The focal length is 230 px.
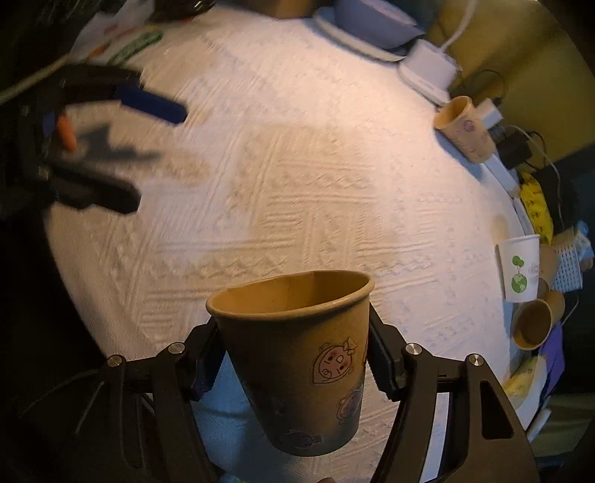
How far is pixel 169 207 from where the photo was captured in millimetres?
139

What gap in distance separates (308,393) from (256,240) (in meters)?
0.104

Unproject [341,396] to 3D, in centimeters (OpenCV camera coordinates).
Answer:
(1.7, 5.7, 7.0)

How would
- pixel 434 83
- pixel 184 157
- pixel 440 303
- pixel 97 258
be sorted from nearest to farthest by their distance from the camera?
pixel 97 258 < pixel 184 157 < pixel 440 303 < pixel 434 83

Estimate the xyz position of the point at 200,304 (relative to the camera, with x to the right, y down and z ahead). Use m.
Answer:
(-0.059, 0.038, 0.131)

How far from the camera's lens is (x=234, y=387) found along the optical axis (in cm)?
12.2

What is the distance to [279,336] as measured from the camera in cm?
6.3

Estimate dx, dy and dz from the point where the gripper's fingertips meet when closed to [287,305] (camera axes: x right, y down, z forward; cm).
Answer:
(-0.5, -0.2, -0.7)

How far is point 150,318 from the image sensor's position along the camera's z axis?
0.119 meters

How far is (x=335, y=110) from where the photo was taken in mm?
200

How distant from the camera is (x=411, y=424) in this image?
0.128 feet

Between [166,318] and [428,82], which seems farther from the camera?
[428,82]

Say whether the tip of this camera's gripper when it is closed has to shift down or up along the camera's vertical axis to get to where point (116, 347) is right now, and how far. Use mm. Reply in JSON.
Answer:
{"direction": "down", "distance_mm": 33}

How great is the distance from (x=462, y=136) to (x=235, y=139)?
27.8 centimetres

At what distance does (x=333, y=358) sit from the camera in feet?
0.218

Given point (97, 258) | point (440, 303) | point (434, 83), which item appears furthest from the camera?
point (434, 83)

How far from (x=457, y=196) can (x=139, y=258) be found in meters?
0.322

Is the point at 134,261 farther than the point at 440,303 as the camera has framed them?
No

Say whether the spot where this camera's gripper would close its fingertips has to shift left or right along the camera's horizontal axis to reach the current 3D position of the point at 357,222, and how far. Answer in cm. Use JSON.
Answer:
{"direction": "right", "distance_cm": 4.7}

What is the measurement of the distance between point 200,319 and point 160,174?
4.22 inches

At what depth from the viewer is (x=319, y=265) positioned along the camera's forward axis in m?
0.157

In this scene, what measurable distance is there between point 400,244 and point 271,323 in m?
0.153

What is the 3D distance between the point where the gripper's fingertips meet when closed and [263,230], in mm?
55

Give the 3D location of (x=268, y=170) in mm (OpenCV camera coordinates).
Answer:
(-20, -54, 164)

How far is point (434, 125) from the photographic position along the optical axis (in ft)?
0.822

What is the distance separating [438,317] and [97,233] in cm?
28.9

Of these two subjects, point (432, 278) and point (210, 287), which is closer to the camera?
point (210, 287)
